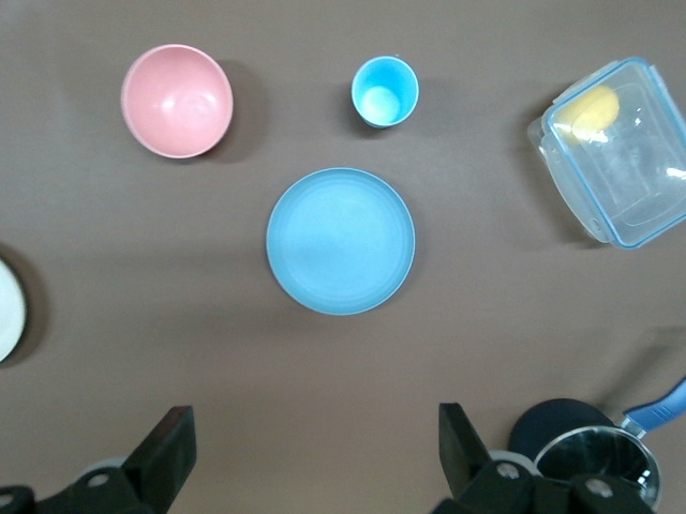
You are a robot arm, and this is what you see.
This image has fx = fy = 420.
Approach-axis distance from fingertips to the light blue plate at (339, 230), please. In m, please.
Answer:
0.420 meters
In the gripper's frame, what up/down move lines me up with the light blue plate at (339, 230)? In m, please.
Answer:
up 0.050 meters
